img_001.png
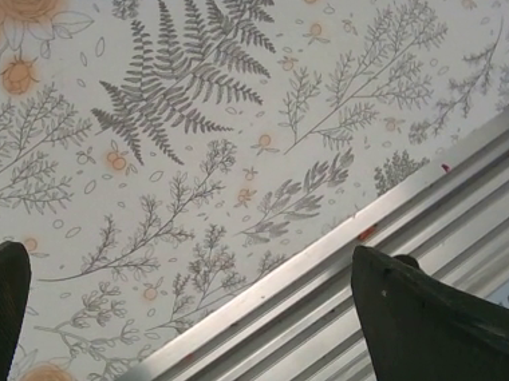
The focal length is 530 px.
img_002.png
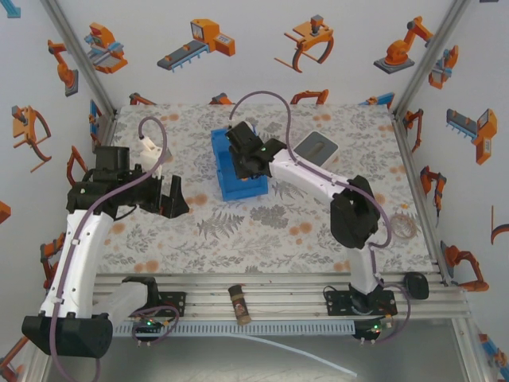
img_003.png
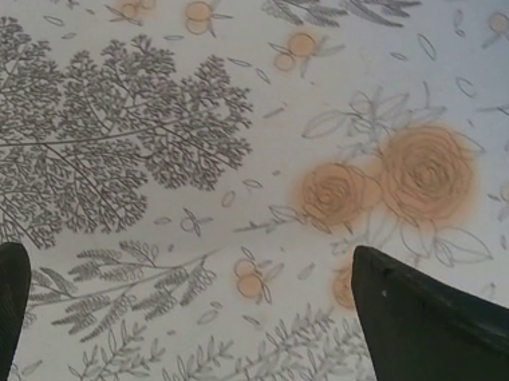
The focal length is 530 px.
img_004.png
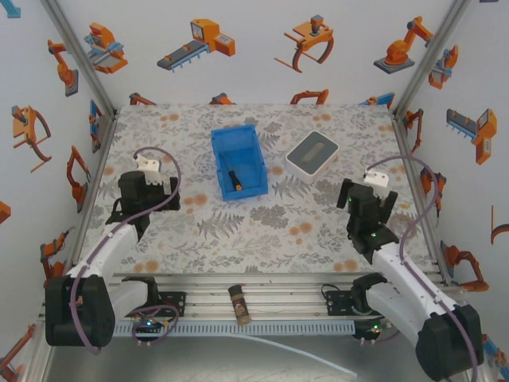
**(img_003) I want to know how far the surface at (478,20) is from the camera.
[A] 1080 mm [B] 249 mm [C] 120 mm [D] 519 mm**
[B]

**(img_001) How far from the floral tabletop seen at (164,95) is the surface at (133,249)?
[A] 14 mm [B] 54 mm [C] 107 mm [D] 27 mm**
[C]

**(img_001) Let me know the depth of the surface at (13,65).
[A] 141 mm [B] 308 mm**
[B]

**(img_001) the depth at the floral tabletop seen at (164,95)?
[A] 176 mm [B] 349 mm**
[B]

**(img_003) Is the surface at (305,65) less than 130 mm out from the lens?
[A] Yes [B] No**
[B]

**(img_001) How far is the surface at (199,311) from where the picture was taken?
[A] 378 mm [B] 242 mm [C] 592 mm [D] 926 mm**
[A]

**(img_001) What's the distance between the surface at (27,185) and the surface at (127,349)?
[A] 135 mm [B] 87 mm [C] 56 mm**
[A]

